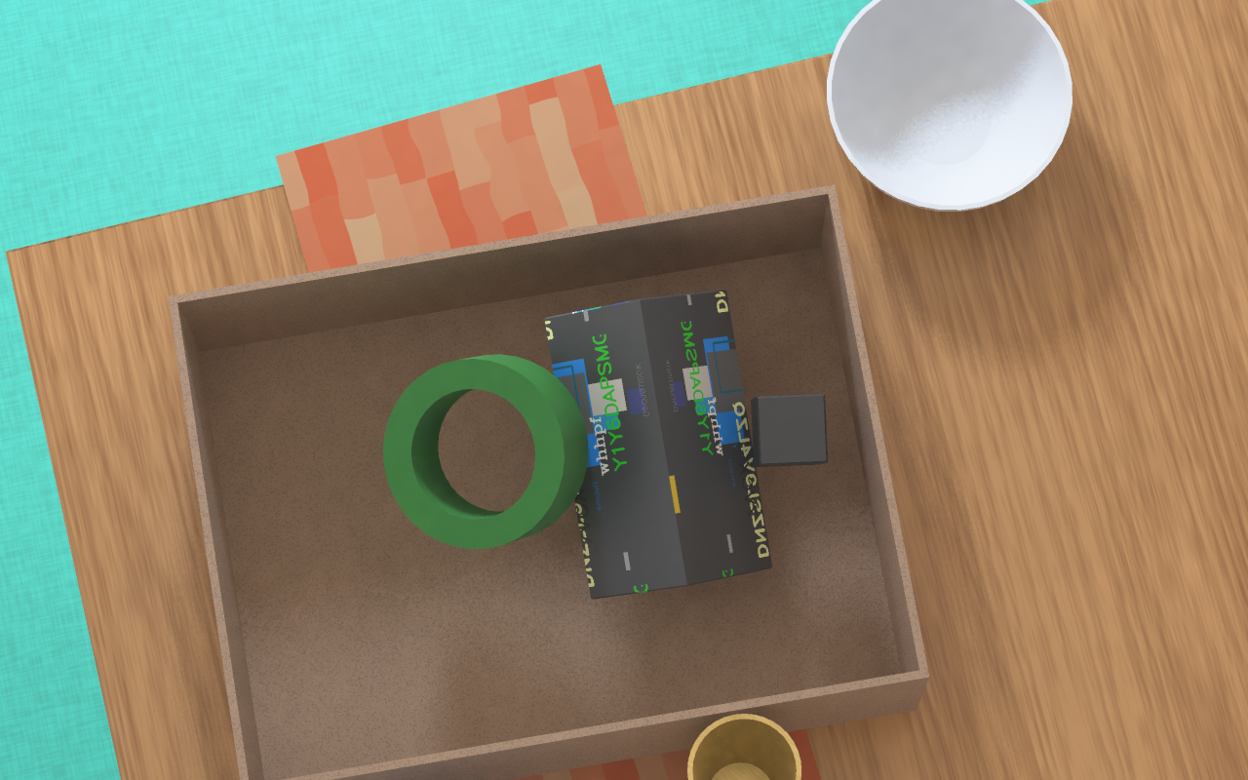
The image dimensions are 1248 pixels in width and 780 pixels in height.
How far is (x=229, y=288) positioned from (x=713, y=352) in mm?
289

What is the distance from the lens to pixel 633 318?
2.27m

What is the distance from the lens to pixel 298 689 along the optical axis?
236.2cm

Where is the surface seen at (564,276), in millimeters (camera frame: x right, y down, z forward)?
(-37, -70, 2388)

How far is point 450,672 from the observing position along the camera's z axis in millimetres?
2364

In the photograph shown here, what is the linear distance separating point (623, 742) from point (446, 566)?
175 millimetres

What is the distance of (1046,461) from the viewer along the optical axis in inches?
94.29

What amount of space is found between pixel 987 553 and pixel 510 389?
33.0cm

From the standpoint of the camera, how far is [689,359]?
7.522 feet

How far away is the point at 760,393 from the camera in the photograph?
2404 mm

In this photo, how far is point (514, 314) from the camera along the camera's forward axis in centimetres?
241.7

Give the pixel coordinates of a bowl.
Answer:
(949, 99)

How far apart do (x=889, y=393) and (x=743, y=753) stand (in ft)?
0.81

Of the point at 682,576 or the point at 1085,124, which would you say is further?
the point at 1085,124

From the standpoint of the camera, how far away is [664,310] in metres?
2.28

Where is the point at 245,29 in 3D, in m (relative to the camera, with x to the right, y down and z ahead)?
(-0.309, -0.294, 3.175)

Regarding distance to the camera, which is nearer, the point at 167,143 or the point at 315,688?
the point at 315,688

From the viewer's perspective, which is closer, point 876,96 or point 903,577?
point 903,577
